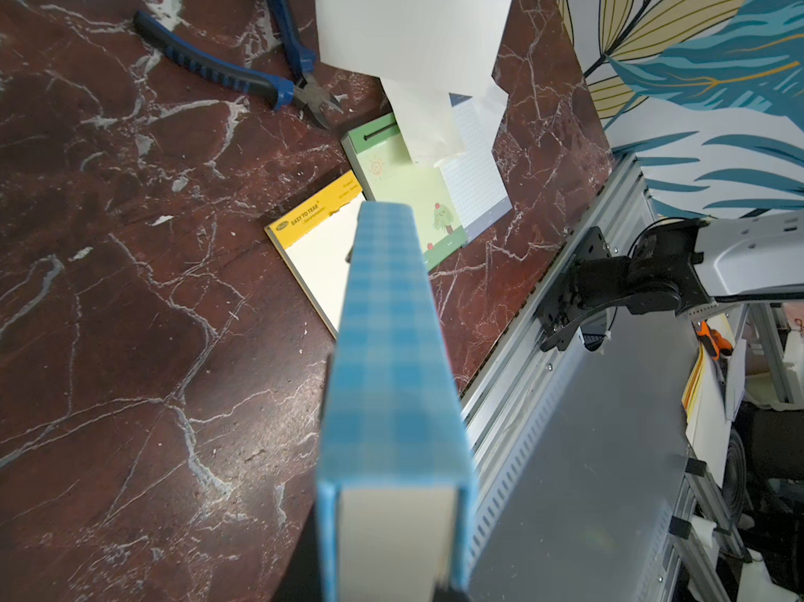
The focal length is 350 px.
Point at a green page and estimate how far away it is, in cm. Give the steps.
Pixel: (393, 179)
Edges: (357, 128), (457, 248)
Span in pixels = sqrt((457 - 357)^2 + (248 - 128)^2) = 156 px
Physical span ≈ 15.3 cm
Distance = focal length * physical span / span in pixels = 350 * 15.3 / 156 = 34.3 cm
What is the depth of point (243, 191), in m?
0.278
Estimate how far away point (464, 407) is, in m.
0.390
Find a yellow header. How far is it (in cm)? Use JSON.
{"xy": [291, 227], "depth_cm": 28.0}
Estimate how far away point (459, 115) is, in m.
0.391
